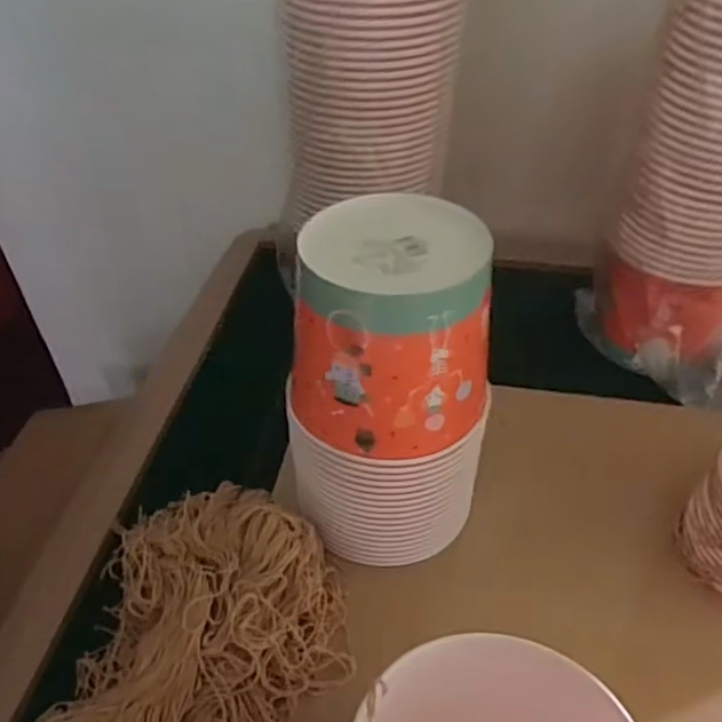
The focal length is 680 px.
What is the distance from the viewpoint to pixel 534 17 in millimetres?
871

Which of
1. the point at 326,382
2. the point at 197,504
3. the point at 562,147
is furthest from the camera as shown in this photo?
the point at 562,147

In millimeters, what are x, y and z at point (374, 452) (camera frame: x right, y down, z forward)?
(9, 71, 491)

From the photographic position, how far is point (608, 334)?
0.799 m

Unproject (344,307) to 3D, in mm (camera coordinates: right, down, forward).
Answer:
(-12, -29, 439)

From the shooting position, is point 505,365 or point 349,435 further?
point 505,365

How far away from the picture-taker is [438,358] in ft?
1.486

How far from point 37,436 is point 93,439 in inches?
3.56

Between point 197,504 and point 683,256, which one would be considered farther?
point 683,256

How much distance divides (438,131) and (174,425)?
1.280ft

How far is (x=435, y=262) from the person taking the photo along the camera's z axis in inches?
18.31

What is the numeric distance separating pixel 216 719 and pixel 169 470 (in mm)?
286

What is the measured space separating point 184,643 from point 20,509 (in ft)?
2.410

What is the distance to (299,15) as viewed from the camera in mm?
625

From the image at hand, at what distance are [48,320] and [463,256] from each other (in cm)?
100.9

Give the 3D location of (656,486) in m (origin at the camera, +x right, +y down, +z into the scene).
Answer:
(0.369, 0.166, 0.854)

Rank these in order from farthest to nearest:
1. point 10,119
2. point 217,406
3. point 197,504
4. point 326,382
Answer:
point 10,119, point 217,406, point 197,504, point 326,382

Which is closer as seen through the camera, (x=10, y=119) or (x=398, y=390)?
(x=398, y=390)

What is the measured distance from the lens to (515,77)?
875 millimetres

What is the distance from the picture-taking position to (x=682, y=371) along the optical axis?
2.376 ft

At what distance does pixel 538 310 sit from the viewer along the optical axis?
2.936 ft

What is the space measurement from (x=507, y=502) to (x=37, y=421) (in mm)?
809

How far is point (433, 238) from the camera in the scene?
49.5cm
